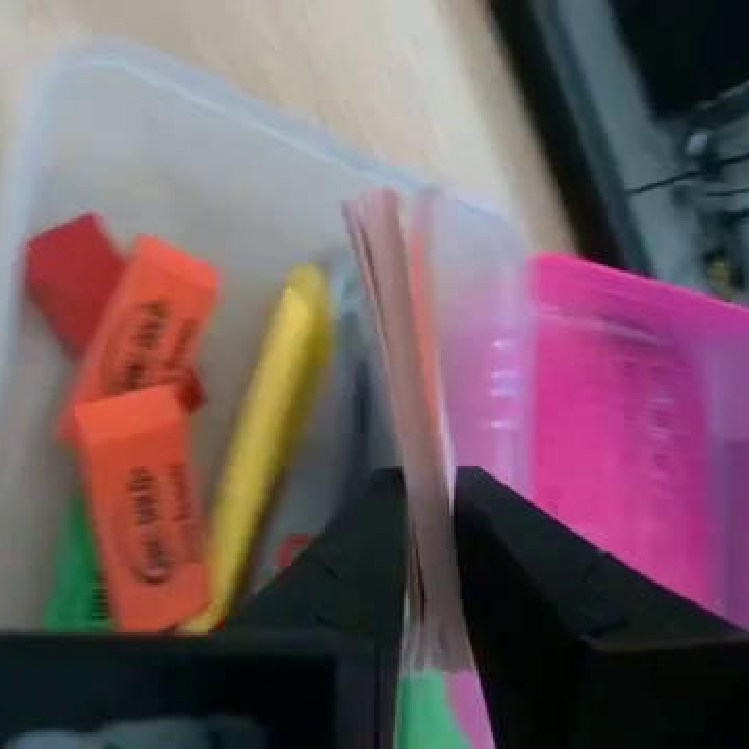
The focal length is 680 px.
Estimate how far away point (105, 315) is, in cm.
13.9
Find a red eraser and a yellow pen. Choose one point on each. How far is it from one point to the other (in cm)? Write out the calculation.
Red eraser: at (75, 271), depth ≈ 13.9 cm
Yellow pen: at (265, 458), depth ≈ 15.8 cm
Difference in the image plane ≈ 5.5 cm
Depth difference = 15.8 - 13.9 = 1.9 cm
Distance = sqrt(difference in the image plane^2 + depth difference^2) = sqrt(5.5^2 + 1.9^2) = 5.8 cm
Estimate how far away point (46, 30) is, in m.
0.153
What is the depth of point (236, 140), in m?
0.180
